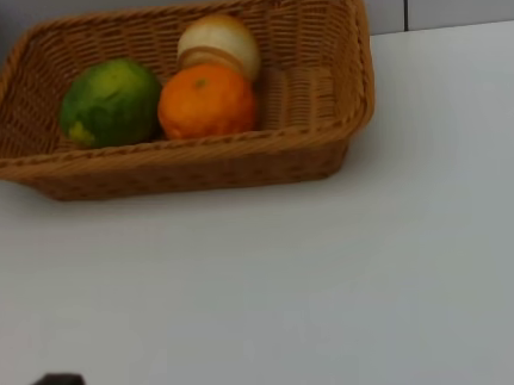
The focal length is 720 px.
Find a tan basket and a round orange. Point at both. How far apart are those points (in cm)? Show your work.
Tan basket: at (315, 91), depth ≈ 62.0 cm
Round orange: at (206, 99), depth ≈ 53.0 cm
Gap in the image plane ≈ 8.3 cm
Depth gap = 62.0 − 53.0 = 9.0 cm
Distance = √(gap in the image plane² + depth gap²) = √(8.3² + 9.0²) = 12.2 cm
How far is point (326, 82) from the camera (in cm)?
62.5
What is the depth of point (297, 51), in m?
0.643
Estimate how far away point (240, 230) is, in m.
0.522
